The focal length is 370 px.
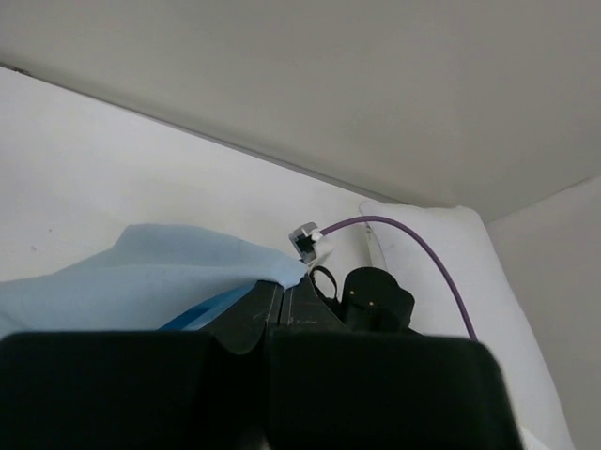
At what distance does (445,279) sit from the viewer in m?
0.652

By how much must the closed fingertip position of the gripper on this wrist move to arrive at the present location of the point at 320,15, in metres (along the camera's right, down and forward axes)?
(0.034, -0.313, 0.359)

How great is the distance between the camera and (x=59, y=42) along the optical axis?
54.9cm

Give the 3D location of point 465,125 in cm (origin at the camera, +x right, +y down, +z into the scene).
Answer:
(31.6, -19.8, 70.2)

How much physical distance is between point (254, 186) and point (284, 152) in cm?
10.5

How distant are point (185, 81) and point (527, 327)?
780mm

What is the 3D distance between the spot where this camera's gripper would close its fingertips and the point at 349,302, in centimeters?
22.6

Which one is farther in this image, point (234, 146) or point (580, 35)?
point (234, 146)

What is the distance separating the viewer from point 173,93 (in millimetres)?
638

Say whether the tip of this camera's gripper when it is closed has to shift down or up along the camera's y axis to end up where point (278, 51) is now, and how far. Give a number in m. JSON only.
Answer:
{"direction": "up", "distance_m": 0.288}

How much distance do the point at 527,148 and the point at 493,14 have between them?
0.354 m

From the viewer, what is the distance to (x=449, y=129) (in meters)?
0.716

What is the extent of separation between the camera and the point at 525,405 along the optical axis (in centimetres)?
62.2

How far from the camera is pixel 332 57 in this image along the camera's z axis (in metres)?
0.571

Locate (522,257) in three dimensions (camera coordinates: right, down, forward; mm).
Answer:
(580, 76, 956)

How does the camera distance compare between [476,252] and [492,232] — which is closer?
[476,252]

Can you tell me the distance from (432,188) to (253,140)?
1.502 ft

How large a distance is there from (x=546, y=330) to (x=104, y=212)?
38.14 inches

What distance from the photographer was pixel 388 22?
0.517 metres

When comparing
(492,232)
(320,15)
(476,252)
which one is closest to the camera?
(320,15)

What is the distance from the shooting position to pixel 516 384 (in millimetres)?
629

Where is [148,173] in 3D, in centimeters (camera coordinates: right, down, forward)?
(-26.0, -9.4, 63.0)

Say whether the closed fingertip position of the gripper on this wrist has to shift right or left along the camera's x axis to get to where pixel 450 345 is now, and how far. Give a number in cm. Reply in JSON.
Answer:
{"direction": "right", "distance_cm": 2.0}

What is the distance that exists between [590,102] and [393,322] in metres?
0.608

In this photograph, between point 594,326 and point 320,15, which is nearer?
point 320,15

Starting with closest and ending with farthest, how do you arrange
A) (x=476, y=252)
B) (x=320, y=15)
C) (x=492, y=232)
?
1. (x=320, y=15)
2. (x=476, y=252)
3. (x=492, y=232)

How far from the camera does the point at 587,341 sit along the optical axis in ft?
2.586
